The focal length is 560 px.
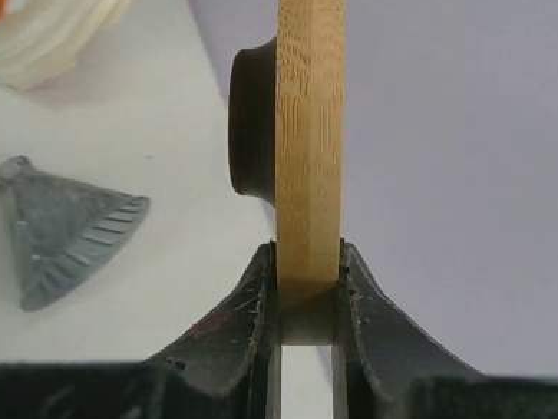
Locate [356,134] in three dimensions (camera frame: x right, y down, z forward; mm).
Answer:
(87, -84, 622)

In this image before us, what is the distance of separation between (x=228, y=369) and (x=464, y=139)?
0.54m

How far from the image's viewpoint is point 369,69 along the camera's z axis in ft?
1.96

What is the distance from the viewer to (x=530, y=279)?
22.42 inches

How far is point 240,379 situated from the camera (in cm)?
6.6

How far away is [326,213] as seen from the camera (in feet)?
0.34

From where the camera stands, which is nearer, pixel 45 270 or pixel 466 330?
pixel 45 270

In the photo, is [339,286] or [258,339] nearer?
[258,339]

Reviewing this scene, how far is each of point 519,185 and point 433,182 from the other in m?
0.09

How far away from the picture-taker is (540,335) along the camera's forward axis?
0.58m

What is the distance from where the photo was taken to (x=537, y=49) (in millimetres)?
514

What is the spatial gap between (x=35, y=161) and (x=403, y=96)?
359 mm

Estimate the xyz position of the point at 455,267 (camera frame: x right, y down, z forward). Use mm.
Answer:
(193, 63, 604)

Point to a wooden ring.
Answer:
[310, 89]

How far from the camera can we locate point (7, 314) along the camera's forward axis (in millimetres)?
400

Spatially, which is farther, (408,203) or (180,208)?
(408,203)

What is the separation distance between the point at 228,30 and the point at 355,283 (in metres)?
0.61

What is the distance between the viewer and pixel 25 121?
1.483 feet
